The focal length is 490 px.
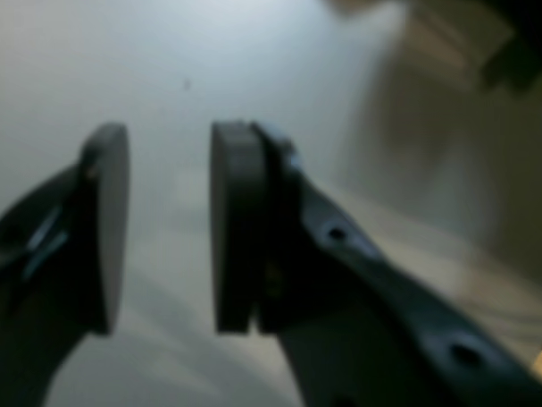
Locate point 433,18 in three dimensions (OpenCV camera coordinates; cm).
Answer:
(8.1, -9.4, 26.5)

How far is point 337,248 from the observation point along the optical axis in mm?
82

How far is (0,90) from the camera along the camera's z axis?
0.569ft

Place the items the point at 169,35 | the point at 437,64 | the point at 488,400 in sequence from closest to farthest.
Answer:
the point at 488,400 < the point at 169,35 < the point at 437,64

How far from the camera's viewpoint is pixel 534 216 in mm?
256

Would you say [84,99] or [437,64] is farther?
[437,64]

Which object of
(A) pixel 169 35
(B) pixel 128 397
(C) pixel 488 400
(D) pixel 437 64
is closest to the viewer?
(C) pixel 488 400

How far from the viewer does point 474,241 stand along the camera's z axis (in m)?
0.24

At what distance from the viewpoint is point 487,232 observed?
0.797 ft

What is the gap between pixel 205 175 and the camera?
0.648ft

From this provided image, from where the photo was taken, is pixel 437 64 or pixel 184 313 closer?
pixel 184 313

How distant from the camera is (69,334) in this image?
0.09 meters

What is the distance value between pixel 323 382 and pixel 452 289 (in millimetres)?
156

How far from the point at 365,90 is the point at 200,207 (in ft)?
0.33

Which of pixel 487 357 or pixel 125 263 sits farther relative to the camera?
pixel 125 263

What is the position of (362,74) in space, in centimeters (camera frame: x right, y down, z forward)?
(4.1, -6.1, 23.9)

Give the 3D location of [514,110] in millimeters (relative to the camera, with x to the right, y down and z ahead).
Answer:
(120, -47, 268)

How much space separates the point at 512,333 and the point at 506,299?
0.01 metres

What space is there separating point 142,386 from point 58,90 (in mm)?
118

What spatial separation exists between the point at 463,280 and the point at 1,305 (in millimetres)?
207

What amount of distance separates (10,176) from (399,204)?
16.5 centimetres

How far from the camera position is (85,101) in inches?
7.29

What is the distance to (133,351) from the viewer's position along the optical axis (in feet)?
0.56
